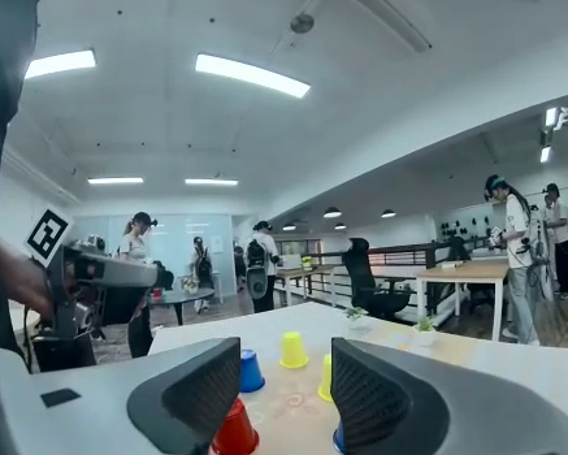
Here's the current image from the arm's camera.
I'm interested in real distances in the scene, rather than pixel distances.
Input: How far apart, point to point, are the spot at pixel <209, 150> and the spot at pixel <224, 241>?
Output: Approximately 2.45m
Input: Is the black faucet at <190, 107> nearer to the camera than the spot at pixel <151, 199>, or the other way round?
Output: I can't tell, because I don't see any black faucet.
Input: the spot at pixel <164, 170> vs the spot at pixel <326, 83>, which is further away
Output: The spot at pixel <164, 170>
